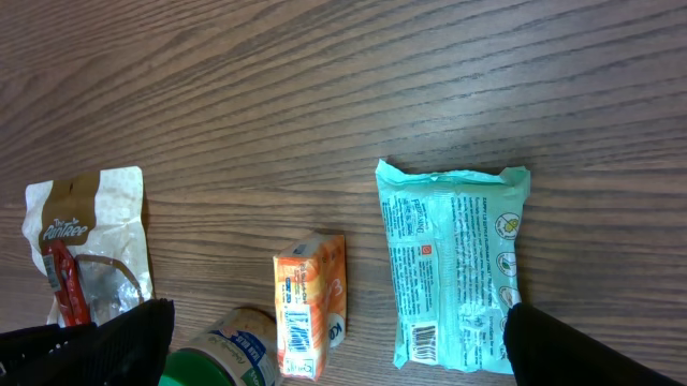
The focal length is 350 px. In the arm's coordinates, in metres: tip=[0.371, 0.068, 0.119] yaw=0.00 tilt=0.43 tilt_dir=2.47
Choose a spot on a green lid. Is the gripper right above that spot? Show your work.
Green lid: at (191, 360)
Where the gripper would land: (404, 227)
Error right in the image ~ -0.116 m
Error up in the image ~ -0.083 m
Image right, in the arm's axes = (cos(yaw), sin(yaw)) = (cos(0.00), sin(0.00)) = (1.000, 0.000)
Image up, in the arm's axes = (-sin(yaw), cos(yaw)) = (0.000, 1.000)
Move = error right * image right + error up * image up = -0.116 * (1.000, 0.000) + (-0.083) * (0.000, 1.000) = (-0.116, -0.083) m
New position = tip + move = (0.371, 0.068) + (-0.116, -0.083) = (0.255, -0.015) m
Distance to move = sqrt((-0.116)**2 + (-0.083)**2) = 0.143 m
Lined up (within 0.02 m)? 0.143 >= 0.02, so no
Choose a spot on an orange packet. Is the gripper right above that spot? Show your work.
Orange packet: at (311, 262)
Where the gripper would land: (404, 227)
Error right in the image ~ -0.045 m
Error up in the image ~ -0.018 m
Image right, in the arm's axes = (cos(yaw), sin(yaw)) = (cos(0.00), sin(0.00)) = (1.000, 0.000)
Image up, in the arm's axes = (-sin(yaw), cos(yaw)) = (0.000, 1.000)
Move = error right * image right + error up * image up = -0.045 * (1.000, 0.000) + (-0.018) * (0.000, 1.000) = (-0.045, -0.018) m
New position = tip + move = (0.371, 0.068) + (-0.045, -0.018) = (0.326, 0.050) m
Distance to move = sqrt((-0.045)**2 + (-0.018)**2) = 0.048 m
Lined up (within 0.02 m)? 0.048 >= 0.02, so no
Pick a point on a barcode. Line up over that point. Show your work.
Barcode: at (296, 316)
Where the gripper would land: (404, 227)
Error right in the image ~ -0.053 m
Error up in the image ~ -0.050 m
Image right, in the arm's axes = (cos(yaw), sin(yaw)) = (cos(0.00), sin(0.00)) = (1.000, 0.000)
Image up, in the arm's axes = (-sin(yaw), cos(yaw)) = (0.000, 1.000)
Move = error right * image right + error up * image up = -0.053 * (1.000, 0.000) + (-0.050) * (0.000, 1.000) = (-0.053, -0.050) m
New position = tip + move = (0.371, 0.068) + (-0.053, -0.050) = (0.318, 0.018) m
Distance to move = sqrt((-0.053)**2 + (-0.050)**2) = 0.073 m
Lined up already (within 0.02 m)? 0.073 >= 0.02, so no
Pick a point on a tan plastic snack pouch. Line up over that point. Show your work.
Tan plastic snack pouch: at (82, 208)
Where the gripper would land: (404, 227)
Error right in the image ~ -0.280 m
Error up in the image ~ -0.015 m (as if seen from straight overhead; perspective puts the point's pixel above the landing spot)
Image right, in the arm's axes = (cos(yaw), sin(yaw)) = (cos(0.00), sin(0.00)) = (1.000, 0.000)
Image up, in the arm's axes = (-sin(yaw), cos(yaw)) = (0.000, 1.000)
Move = error right * image right + error up * image up = -0.280 * (1.000, 0.000) + (-0.015) * (0.000, 1.000) = (-0.280, -0.015) m
New position = tip + move = (0.371, 0.068) + (-0.280, -0.015) = (0.091, 0.053) m
Distance to move = sqrt((-0.280)**2 + (-0.015)**2) = 0.280 m
Lined up already (within 0.02 m)? 0.280 >= 0.02, so no
